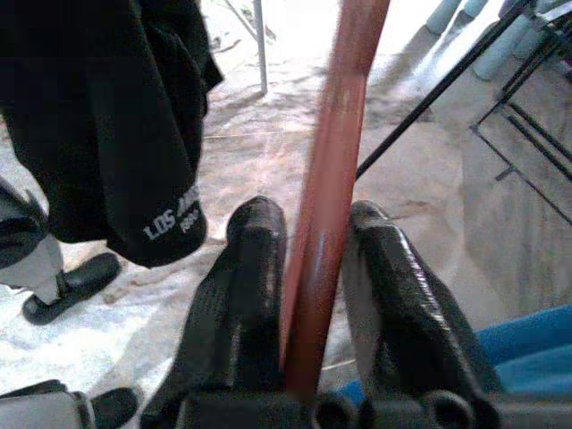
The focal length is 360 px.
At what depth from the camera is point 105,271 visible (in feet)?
2.404

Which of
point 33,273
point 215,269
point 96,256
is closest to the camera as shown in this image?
point 215,269

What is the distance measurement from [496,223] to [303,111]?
618mm

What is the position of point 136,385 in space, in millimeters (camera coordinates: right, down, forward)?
(-282, 330, 674)

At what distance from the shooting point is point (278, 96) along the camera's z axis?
3.412ft

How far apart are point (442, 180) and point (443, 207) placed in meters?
0.085

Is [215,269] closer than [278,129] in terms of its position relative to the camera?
Yes

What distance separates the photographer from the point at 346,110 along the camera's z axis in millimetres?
96

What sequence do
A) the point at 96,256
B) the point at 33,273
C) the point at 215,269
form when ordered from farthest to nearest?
1. the point at 96,256
2. the point at 33,273
3. the point at 215,269

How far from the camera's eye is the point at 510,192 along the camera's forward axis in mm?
1035

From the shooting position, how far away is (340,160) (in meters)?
0.090

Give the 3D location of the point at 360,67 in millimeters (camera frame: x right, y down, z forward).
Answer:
(20, -39, 98)

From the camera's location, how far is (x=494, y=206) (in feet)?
3.292

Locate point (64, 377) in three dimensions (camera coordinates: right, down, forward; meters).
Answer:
(-0.406, 0.308, 0.658)

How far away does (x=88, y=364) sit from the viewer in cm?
67.4

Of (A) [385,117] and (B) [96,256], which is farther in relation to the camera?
(A) [385,117]

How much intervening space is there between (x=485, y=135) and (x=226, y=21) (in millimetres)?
880

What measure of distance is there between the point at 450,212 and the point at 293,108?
51.8 centimetres

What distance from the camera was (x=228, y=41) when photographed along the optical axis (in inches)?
43.13

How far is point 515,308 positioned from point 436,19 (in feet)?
3.267

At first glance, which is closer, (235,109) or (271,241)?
(271,241)

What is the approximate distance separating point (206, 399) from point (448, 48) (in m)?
1.490

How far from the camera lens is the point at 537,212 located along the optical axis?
102.4 centimetres
